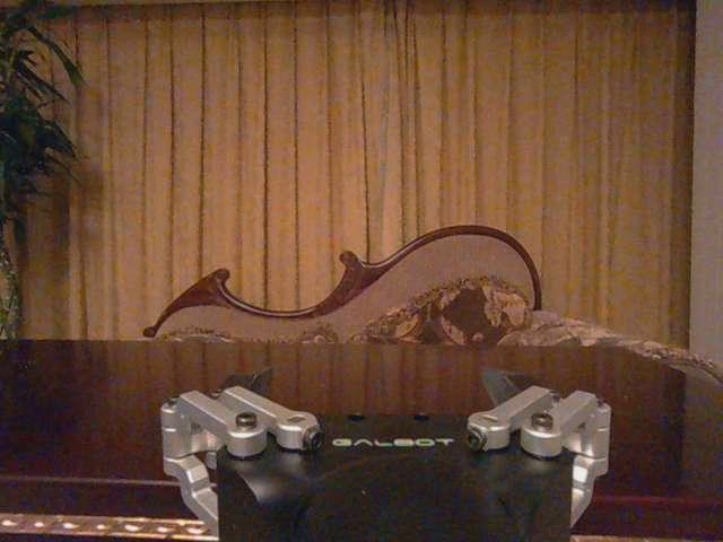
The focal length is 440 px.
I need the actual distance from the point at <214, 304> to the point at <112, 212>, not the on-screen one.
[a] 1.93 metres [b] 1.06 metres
[b] 1.06 metres
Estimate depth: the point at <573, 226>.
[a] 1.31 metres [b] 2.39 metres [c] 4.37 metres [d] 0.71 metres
[b] 2.39 metres
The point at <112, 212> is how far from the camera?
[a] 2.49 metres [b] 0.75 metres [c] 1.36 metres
[a] 2.49 metres
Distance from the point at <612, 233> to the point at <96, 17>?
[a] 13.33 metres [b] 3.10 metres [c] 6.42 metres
[b] 3.10 metres
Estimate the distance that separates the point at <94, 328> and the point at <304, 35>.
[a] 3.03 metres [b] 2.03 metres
[b] 2.03 metres
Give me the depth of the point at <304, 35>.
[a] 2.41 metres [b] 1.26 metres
[a] 2.41 metres
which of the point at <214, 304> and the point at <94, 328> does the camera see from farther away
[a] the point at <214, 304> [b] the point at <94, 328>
[b] the point at <94, 328>
